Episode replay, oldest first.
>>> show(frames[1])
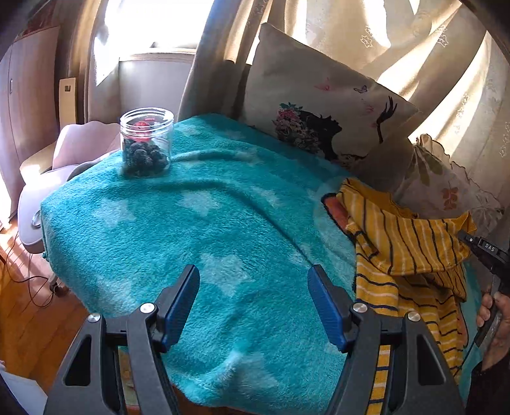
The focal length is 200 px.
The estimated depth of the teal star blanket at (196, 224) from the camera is 9.0 inches.
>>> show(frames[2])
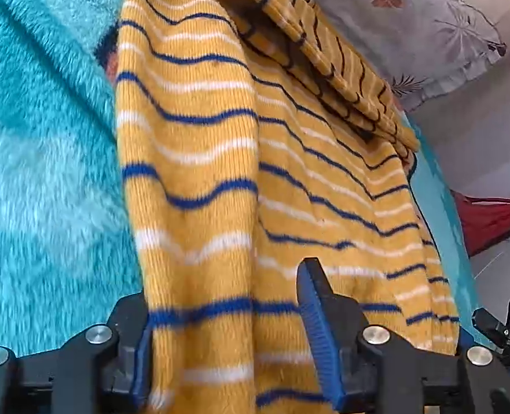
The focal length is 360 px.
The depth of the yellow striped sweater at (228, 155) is 5.3 inches.
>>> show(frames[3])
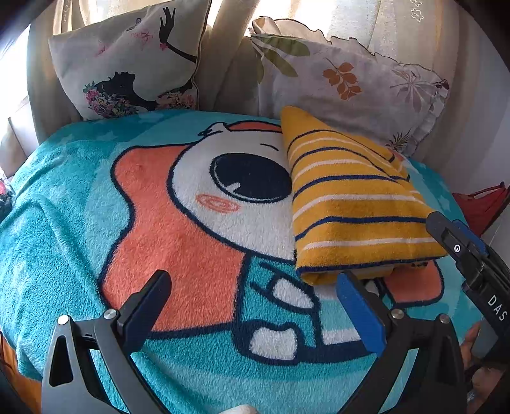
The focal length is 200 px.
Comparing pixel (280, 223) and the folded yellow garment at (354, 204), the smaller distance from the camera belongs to the folded yellow garment at (354, 204).
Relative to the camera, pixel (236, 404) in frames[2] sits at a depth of 3.6 inches.
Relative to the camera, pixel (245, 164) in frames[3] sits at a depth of 10.5 inches.
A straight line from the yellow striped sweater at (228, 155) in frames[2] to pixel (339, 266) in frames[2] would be 3.4 inches long.
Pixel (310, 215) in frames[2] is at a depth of 7.9 inches.
